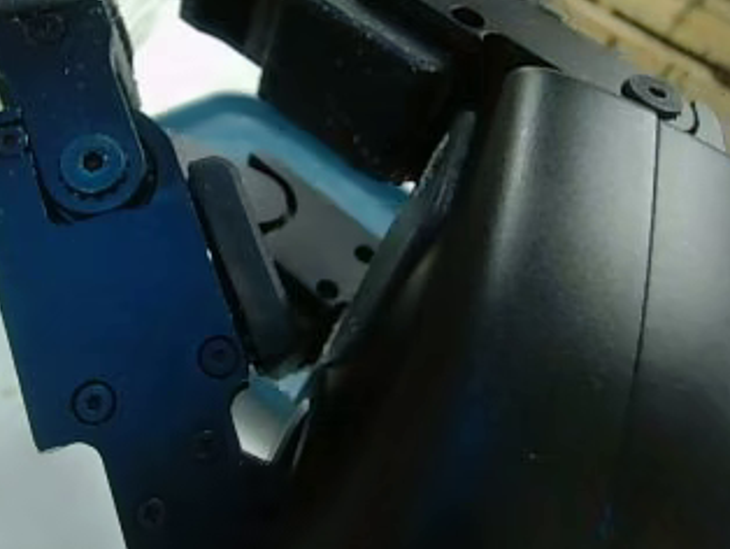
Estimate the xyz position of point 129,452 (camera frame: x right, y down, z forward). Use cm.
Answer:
(-2.4, 1.8, 6.9)

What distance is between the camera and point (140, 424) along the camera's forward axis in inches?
2.74

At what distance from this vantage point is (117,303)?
0.070m

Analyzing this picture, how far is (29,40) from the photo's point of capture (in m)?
0.070

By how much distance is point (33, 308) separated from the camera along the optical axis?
2.70 inches

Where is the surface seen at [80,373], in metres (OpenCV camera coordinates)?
(-0.029, 0.010, 0.069)

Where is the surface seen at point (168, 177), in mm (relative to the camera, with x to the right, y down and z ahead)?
(-21, -10, 72)

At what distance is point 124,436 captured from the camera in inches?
2.73

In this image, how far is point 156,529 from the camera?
0.228 feet

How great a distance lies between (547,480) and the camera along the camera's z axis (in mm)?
53

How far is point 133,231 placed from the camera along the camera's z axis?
0.231 ft

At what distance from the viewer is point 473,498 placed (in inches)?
2.04
